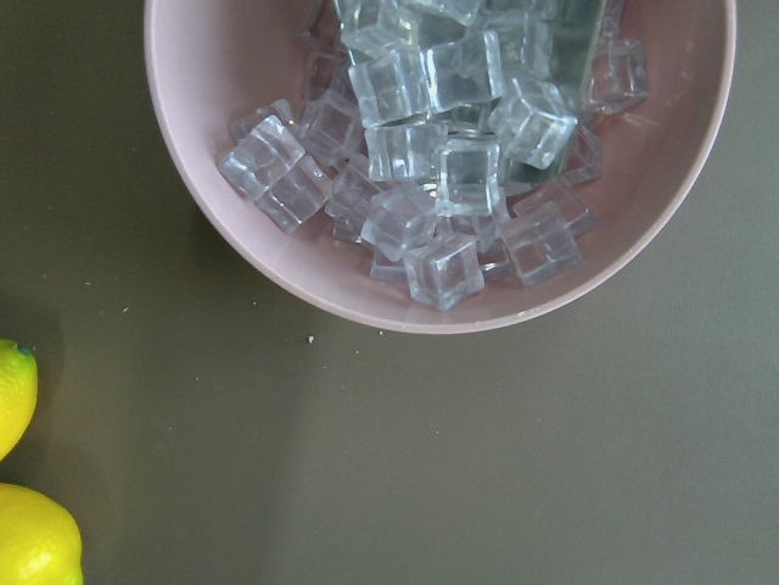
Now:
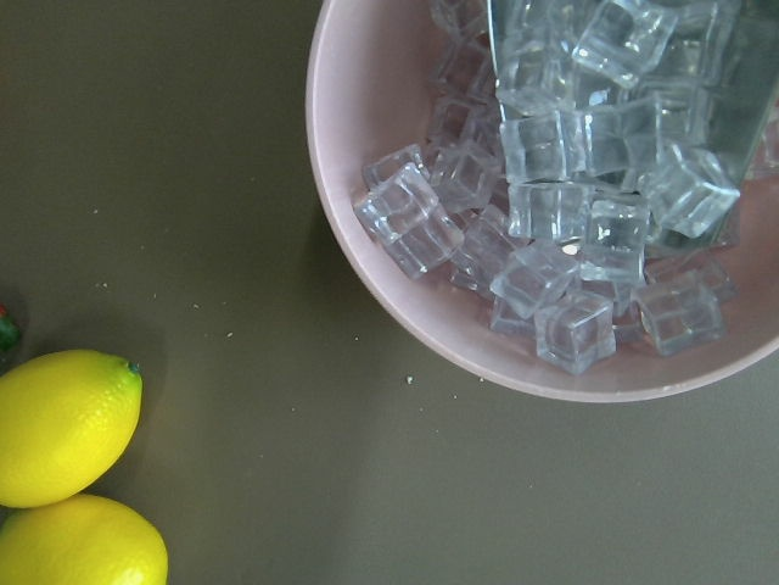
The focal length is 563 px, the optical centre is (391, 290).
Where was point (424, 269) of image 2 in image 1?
[300, 224]
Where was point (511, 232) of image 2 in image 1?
[372, 176]
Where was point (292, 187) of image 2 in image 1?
hidden
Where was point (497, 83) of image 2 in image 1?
[341, 27]
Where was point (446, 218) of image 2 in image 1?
[317, 170]
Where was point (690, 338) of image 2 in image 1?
[553, 267]
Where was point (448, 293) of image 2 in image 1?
[330, 246]
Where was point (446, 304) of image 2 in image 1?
[326, 256]
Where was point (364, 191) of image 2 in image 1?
[232, 148]
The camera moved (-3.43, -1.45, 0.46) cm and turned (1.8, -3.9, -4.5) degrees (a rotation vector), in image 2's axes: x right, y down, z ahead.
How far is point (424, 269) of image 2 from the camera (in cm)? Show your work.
Same point in image 1: (300, 224)
Lens distortion: small
Corrected for the turn = (300, 224) rotated by (-1.8, 3.9, 4.5) degrees = (344, 237)
Shift in x = 344 - 424 = -80 px
Pixels from centre = 344 - 391 = -47 px
Depth = (focal length · move right - pixels from centre · move ahead) / shift = (563 · (-3.43) - (-47) · 0.46) / (-80) = (-1931.09 - (-21.62)) / (-80) = -1909.47 / (-80) = 23.9 cm
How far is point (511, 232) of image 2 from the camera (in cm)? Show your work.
Same point in image 1: (372, 176)
Lens distortion: small
Corrected for the turn = (372, 176) rotated by (-1.8, 3.9, 4.5) degrees = (419, 195)
Shift in x = 419 - 511 = -92 px
Pixels from centre = 419 - 391 = 28 px
Depth = (focal length · move right - pixels from centre · move ahead) / shift = (563 · (-3.43) - 28 · 0.46) / (-92) = (-1931.09 - 12.88) / (-92) = -1943.97 / (-92) = 21.1 cm
